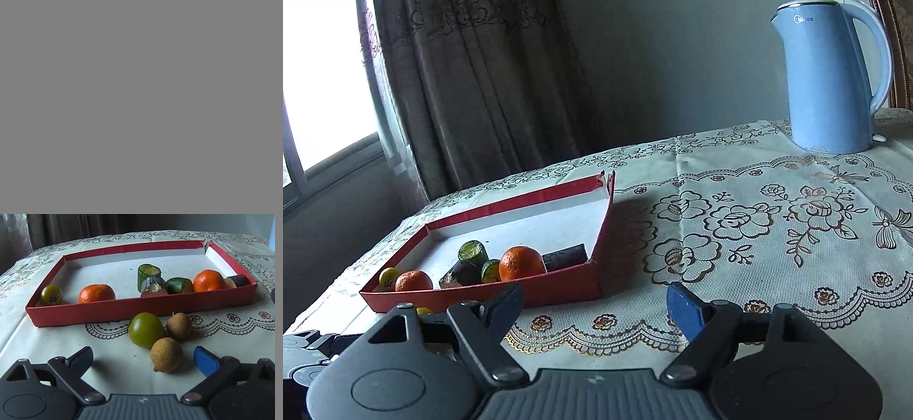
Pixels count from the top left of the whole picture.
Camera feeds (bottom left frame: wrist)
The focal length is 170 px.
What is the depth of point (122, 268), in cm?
31.4
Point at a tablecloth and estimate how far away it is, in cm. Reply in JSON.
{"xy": [34, 345], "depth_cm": 17.3}
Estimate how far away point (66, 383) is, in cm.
6.9
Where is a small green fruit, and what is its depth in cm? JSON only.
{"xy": [52, 293], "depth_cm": 21.0}
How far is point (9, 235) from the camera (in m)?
0.550
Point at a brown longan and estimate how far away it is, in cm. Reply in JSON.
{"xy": [166, 354], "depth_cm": 13.3}
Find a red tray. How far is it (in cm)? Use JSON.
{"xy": [125, 309], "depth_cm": 18.7}
